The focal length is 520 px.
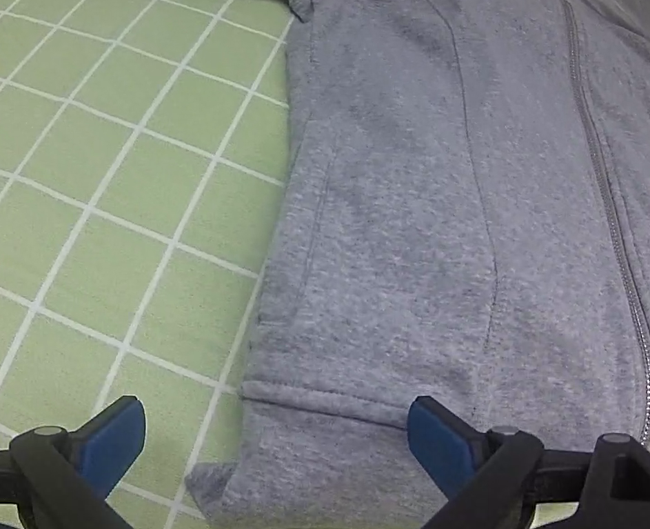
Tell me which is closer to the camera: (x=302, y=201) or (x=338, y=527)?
(x=338, y=527)

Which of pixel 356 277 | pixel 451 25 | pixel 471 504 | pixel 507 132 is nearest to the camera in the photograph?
pixel 471 504

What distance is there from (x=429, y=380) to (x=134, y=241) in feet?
0.408

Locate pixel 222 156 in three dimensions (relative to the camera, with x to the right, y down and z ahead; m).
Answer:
(-0.046, -0.049, 0.226)

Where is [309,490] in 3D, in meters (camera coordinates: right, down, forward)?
(-0.004, 0.069, 0.146)

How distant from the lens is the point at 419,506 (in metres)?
0.155

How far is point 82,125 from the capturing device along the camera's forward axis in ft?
0.691

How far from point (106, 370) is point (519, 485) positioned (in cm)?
14.7

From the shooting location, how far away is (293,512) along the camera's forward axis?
146 mm

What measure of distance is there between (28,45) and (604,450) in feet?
0.961

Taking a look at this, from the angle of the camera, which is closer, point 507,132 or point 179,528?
point 179,528

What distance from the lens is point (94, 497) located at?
0.226 ft

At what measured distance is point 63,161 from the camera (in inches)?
7.88

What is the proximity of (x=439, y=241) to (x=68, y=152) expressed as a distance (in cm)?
16.1

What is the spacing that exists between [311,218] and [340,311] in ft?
0.128

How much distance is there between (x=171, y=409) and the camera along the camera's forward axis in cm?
17.4

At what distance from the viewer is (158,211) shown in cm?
20.5

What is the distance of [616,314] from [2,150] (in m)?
0.282

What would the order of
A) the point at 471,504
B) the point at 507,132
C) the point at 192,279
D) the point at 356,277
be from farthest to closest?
1. the point at 507,132
2. the point at 192,279
3. the point at 356,277
4. the point at 471,504

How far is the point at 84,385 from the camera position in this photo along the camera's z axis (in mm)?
166

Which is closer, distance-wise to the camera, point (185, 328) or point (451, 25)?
point (185, 328)

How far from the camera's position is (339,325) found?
0.165m

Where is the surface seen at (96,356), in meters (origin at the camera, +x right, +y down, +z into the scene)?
(-0.083, 0.034, 0.172)
